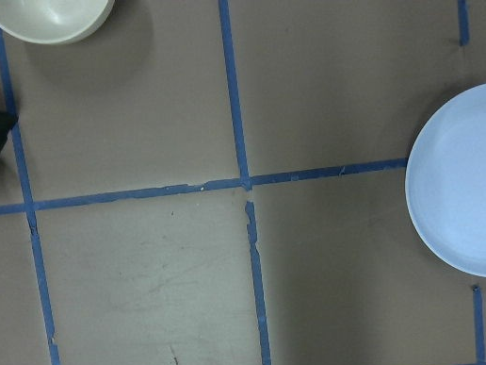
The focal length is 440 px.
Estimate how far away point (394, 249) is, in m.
0.480
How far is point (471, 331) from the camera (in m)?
0.490
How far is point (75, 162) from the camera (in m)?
0.475
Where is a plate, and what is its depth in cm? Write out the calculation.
Pixel: (477, 162)
Edge pixels: (477, 87), (477, 274)
Size in the image = 274 − 87 = 187 px
Actual size ≈ 19.1 cm
Distance from the camera = focal length × actual size ÷ size in the image = 440 × 19.1 ÷ 187 = 44.9 cm
